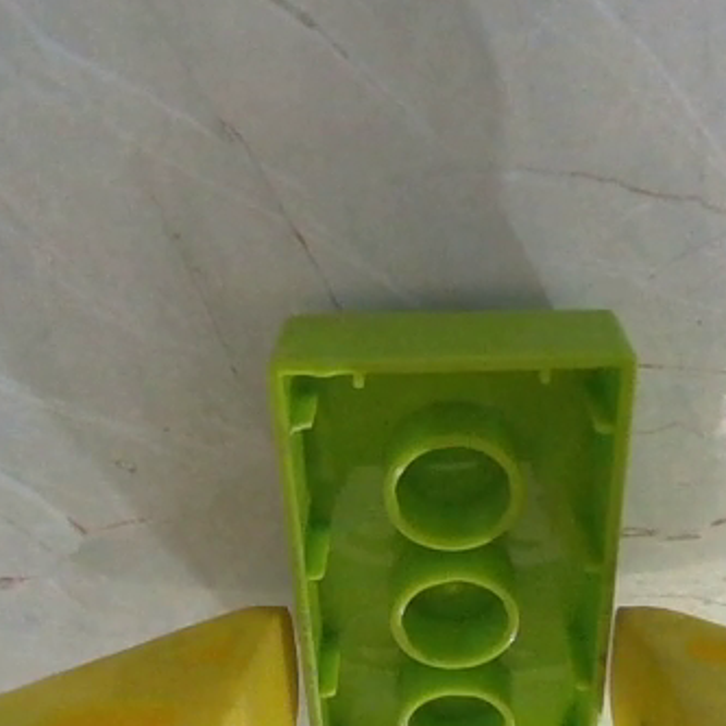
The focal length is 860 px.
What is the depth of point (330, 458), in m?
0.083
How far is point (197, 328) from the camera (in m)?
0.086
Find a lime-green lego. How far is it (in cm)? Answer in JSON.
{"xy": [454, 441], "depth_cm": 7.8}
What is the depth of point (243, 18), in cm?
7.3
